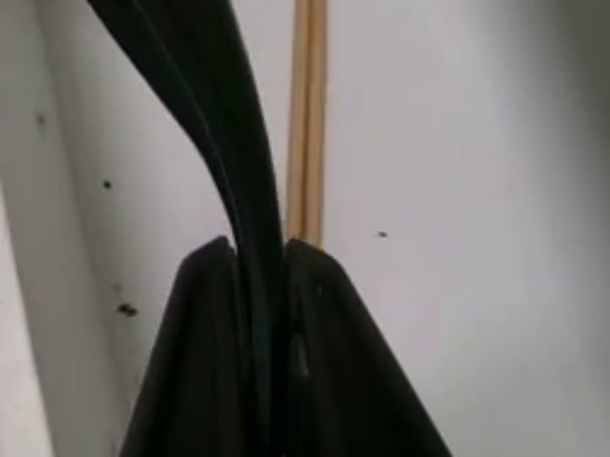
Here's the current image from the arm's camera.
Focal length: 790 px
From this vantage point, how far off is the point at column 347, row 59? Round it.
Maybe 12 inches.
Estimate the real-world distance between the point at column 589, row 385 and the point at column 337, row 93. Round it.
About 5 inches apart.
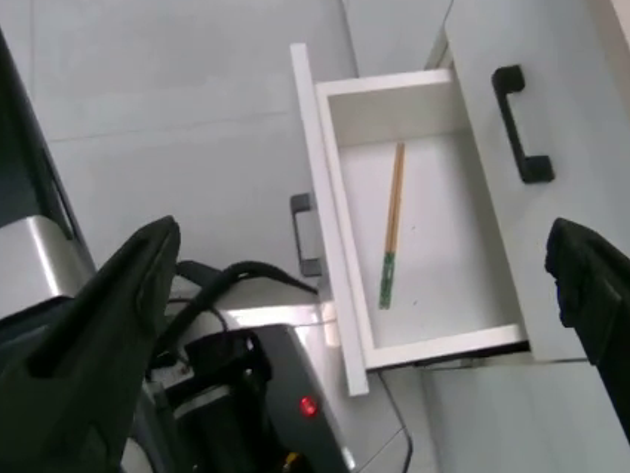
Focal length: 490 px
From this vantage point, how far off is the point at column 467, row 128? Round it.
Maybe 27 inches.
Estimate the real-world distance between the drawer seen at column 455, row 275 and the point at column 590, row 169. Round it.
About 13 inches apart.
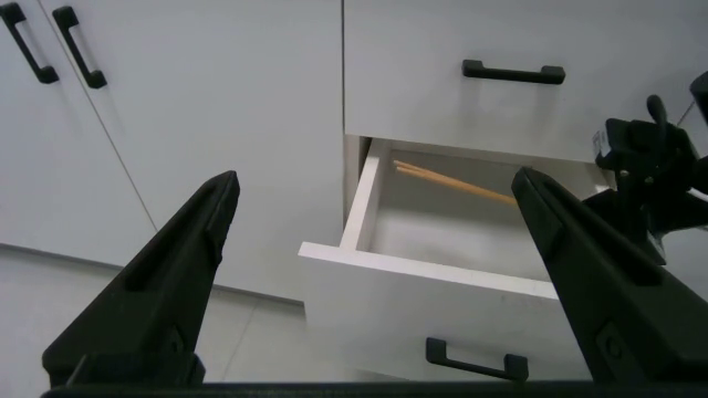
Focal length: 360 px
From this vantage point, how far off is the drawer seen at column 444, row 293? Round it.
Maybe 13 inches.
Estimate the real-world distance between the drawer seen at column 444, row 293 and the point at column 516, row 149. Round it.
About 9 inches apart.
